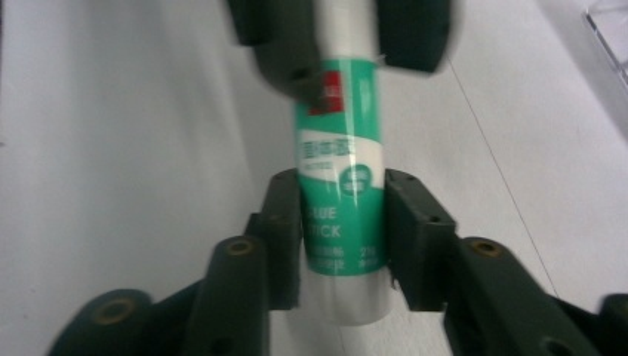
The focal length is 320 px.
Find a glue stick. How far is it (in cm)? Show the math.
Pixel: (338, 137)
Edges: (298, 165), (381, 159)
Apparent size = sqrt((381 - 298)^2 + (165 - 159)^2) = 83 px
Physical size: about 2.0 cm
Distance = focal length * physical size / apparent size = 320 * 2.0 / 83 = 7.7 cm
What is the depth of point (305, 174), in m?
0.079
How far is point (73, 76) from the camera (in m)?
0.133
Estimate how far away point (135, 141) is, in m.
0.129
